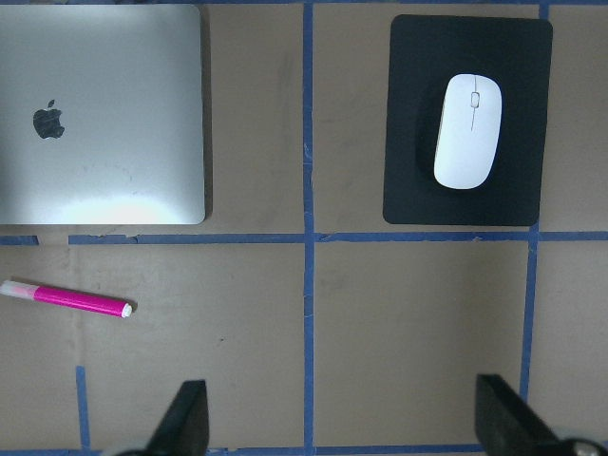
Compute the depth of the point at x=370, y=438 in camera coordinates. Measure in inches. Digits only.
19.3
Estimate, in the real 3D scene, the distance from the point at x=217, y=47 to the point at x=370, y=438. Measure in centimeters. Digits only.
44.8
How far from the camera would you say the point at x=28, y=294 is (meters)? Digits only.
0.454
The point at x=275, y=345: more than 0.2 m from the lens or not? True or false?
true
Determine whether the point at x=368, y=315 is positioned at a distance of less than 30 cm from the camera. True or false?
false
